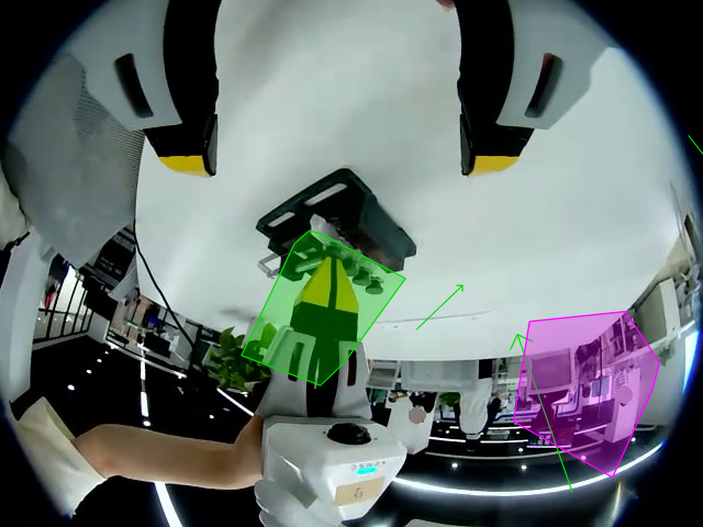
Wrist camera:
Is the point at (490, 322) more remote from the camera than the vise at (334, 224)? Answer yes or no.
yes
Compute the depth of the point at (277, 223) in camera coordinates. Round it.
27 centimetres
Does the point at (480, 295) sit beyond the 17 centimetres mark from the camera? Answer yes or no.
yes
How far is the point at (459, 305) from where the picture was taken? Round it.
40 centimetres
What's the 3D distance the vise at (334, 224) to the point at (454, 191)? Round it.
11 centimetres
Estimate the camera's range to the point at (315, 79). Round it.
11 centimetres
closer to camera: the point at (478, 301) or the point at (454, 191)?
the point at (454, 191)
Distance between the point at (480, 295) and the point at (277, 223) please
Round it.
34 centimetres
